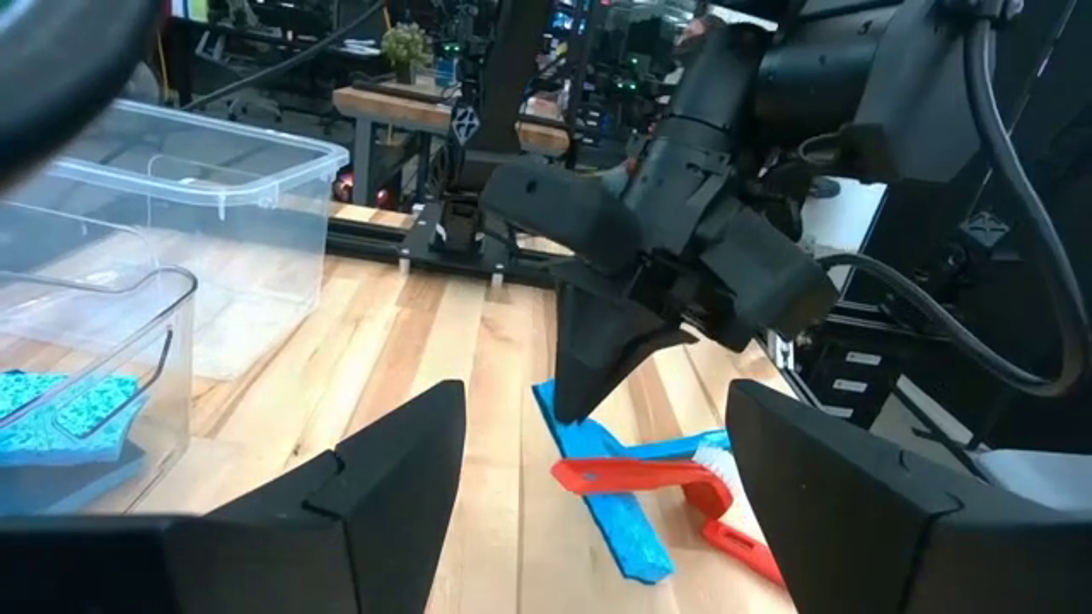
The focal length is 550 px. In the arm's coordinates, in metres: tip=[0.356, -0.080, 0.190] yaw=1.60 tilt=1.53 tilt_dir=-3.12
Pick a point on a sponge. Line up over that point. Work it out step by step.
Sponge: at (616, 522)
Spot straight below the gripper: below the picture
Offset right in the picture ~ 0.059 m
Offset up in the picture ~ 0.172 m
Picture right, in the arm's axes = (cos(yaw), sin(yaw)) = (cos(1.60), sin(1.60)) = (-0.029, 1.000)
Picture up, in the arm's axes = (-sin(yaw), cos(yaw)) = (-1.000, -0.029)
Move = offset right * picture right + offset up * picture up = 0.059 * (-0.029, 1.000) + 0.172 * (-1.000, -0.029) = (-0.174, 0.054) m
Target = tip + move = (0.356, -0.080) + (-0.174, 0.054) = (0.182, -0.026) m
Distance to move = sqrt((-0.174)**2 + 0.054**2) = 0.182 m
Lined up to begin with (within 0.02 m)? 0.182 >= 0.02, so no
